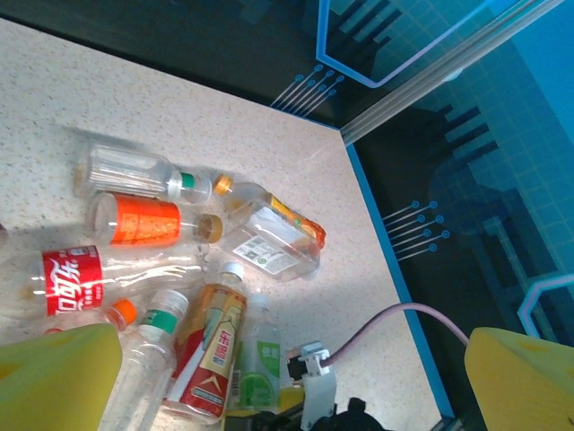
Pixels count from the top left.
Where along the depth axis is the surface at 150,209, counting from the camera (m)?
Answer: 0.394m
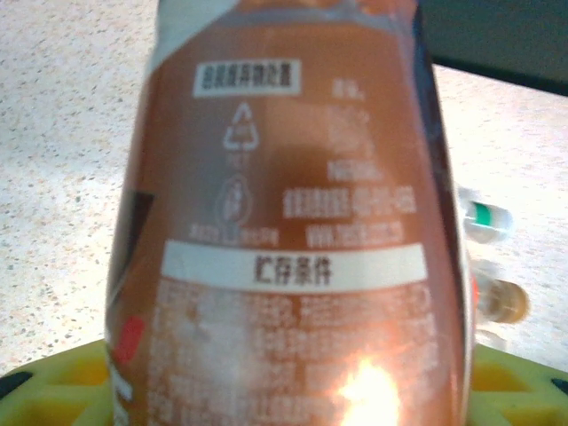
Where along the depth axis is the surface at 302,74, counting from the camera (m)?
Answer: 0.060m
